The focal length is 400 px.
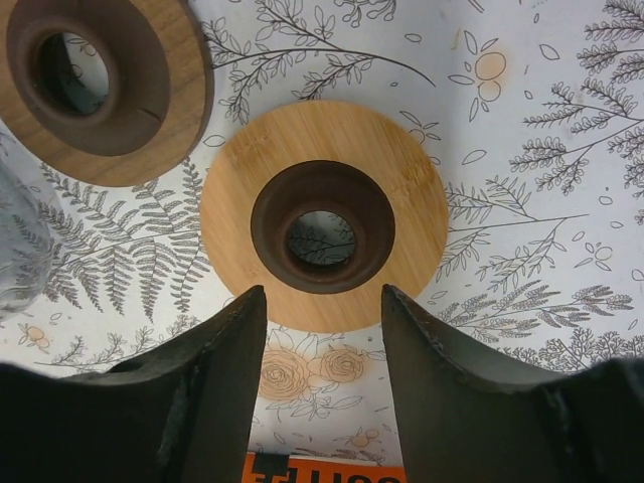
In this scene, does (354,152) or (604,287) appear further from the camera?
(604,287)

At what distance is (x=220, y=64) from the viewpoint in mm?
174

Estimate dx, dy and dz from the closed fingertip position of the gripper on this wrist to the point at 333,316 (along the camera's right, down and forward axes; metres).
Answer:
(0.006, 0.019, 0.063)

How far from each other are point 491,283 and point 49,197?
0.24m

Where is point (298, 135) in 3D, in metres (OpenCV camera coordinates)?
(-0.012, -0.049, 0.173)

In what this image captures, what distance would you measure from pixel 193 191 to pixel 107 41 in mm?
73

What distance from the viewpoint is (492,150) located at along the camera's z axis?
0.18 meters

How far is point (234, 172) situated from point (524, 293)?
0.539 feet

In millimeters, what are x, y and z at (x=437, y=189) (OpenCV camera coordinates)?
(51, -26, 179)

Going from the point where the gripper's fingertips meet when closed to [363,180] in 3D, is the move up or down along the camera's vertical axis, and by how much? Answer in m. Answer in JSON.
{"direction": "up", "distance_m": 0.049}

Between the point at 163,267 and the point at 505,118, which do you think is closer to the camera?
the point at 505,118

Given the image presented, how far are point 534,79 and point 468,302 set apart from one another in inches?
4.50

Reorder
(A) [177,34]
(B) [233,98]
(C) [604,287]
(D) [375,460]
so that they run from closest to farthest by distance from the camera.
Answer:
(A) [177,34]
(B) [233,98]
(C) [604,287]
(D) [375,460]

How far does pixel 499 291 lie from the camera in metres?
0.21

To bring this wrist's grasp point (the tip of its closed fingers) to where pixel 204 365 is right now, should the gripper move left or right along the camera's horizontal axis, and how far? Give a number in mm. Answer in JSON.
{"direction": "left", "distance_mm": 22}

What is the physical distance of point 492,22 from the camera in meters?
0.16

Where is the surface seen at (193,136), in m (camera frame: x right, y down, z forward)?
(-0.059, -0.049, 0.175)

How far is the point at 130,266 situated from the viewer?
21.9 cm

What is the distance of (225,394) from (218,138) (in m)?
0.13

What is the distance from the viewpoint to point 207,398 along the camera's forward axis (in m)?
0.08

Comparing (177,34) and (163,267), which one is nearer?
(177,34)

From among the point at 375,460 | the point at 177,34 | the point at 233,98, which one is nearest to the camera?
the point at 177,34

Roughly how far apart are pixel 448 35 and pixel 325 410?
0.22 meters

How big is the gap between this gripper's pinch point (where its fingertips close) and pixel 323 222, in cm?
6.1

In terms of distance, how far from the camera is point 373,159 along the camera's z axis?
175mm

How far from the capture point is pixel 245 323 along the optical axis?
109 mm

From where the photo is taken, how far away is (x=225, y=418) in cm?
8.9
